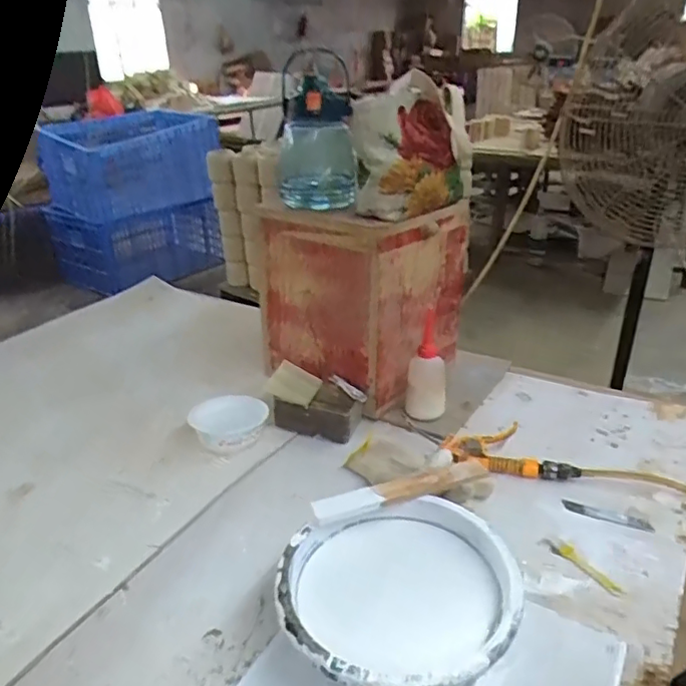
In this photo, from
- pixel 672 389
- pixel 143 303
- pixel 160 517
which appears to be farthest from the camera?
pixel 672 389

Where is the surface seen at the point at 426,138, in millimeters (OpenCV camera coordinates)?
(119, -289, 844)

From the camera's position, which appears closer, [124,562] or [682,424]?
[124,562]

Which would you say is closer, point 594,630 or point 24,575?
point 594,630

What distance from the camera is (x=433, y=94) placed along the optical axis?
0.847 meters

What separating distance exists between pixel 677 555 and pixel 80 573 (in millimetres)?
668

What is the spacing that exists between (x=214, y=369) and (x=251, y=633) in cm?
56.8

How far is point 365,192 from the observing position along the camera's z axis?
0.865 meters

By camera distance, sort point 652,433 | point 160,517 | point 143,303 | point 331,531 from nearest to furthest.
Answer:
point 331,531 < point 160,517 < point 652,433 < point 143,303

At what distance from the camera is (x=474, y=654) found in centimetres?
48.4

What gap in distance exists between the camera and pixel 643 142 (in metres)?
1.317

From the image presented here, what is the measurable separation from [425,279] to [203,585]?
0.537 meters

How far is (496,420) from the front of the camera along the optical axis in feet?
3.075

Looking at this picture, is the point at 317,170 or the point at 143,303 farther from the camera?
the point at 143,303

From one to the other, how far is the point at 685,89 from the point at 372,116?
0.697 meters

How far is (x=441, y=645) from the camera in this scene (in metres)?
0.499

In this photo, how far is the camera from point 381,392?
0.931 m

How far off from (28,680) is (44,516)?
22.4cm

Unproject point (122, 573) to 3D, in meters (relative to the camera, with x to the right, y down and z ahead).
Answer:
(-0.246, 0.257, 0.663)

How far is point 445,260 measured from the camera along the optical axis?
0.977 meters

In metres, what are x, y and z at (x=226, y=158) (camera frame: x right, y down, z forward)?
(-0.515, -0.811, 2.625)

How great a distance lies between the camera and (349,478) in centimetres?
82.5

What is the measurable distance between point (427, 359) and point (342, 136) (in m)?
0.354
